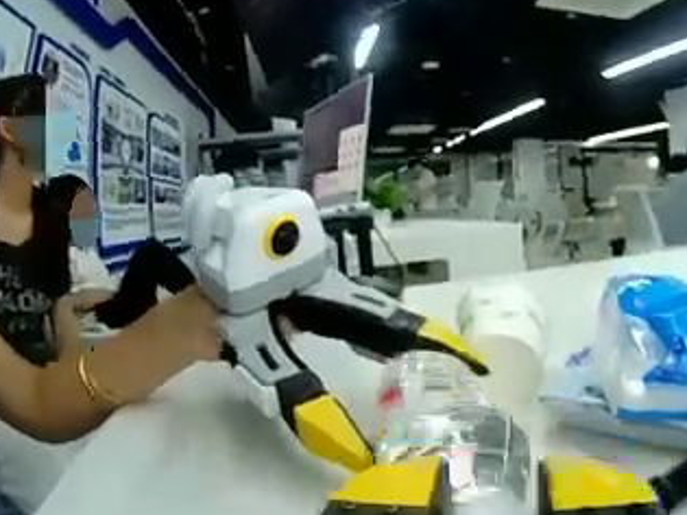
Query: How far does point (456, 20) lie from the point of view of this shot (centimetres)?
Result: Measured from the camera, point (456, 20) is 397cm away.
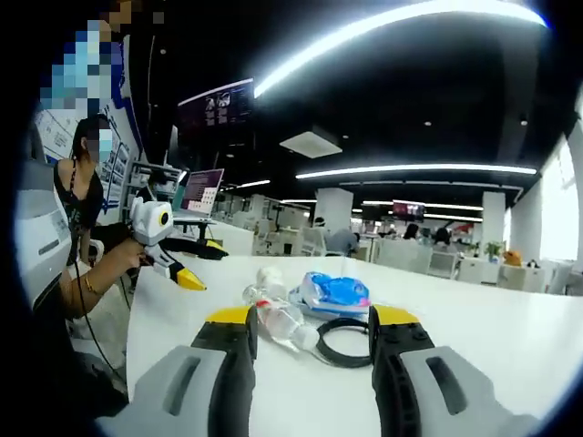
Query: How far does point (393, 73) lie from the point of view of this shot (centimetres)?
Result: Measured from the camera, point (393, 73) is 172cm away.
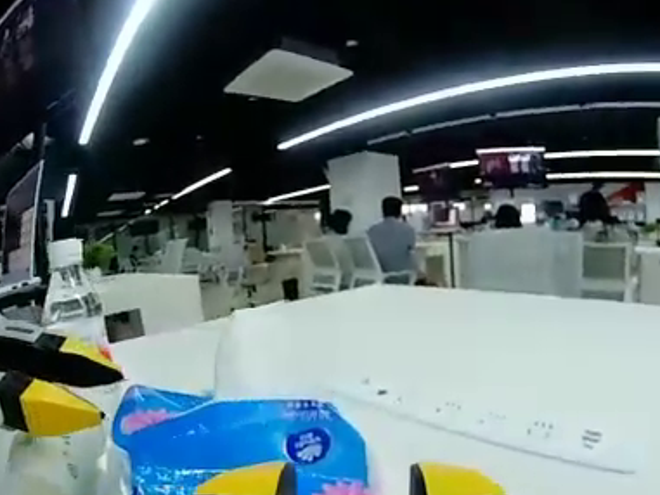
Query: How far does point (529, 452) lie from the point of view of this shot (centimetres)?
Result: Measured from the camera, point (529, 452) is 21cm away.
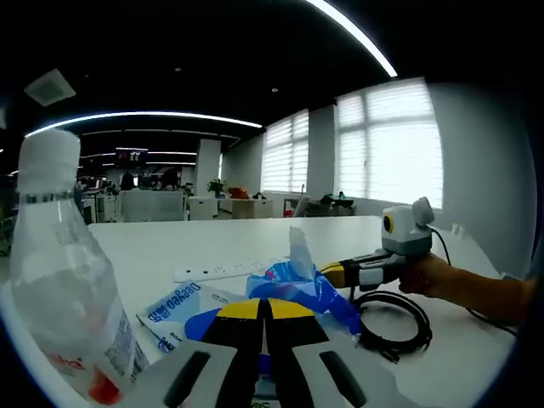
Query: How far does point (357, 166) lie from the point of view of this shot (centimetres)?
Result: Measured from the camera, point (357, 166) is 246cm away.
